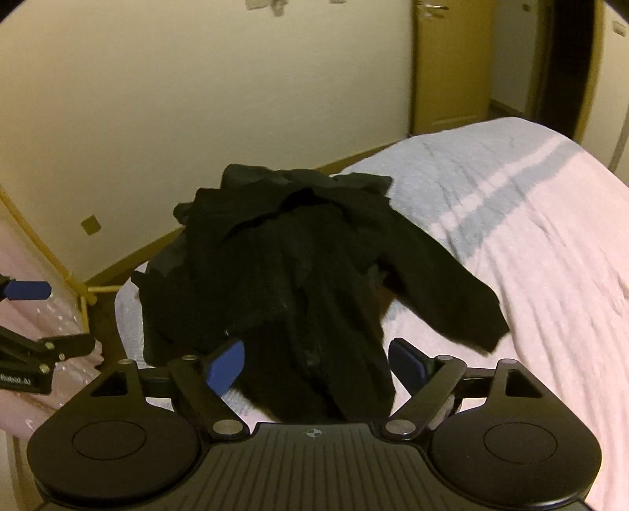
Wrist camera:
Q1. Distance of pixel 473,304 relative to the pink-and-blue striped bedspread seen at 550,251 in meters? Roughly is fine. Leave out the unit.
A1. 0.26

Q2. Distance of pixel 194,146 relative to pixel 164,109 in meters? Roughly is fine. Leave out the unit.
A2. 0.23

Q3. Distance of pixel 285,325 relative to pixel 506,479 in meters? Roughly is fine. Leave out the unit.
A3. 0.26

Q4. Distance of pixel 85,241 relative to pixel 360,27 in meters? Roughly is fine. Leave out the unit.
A4. 1.77

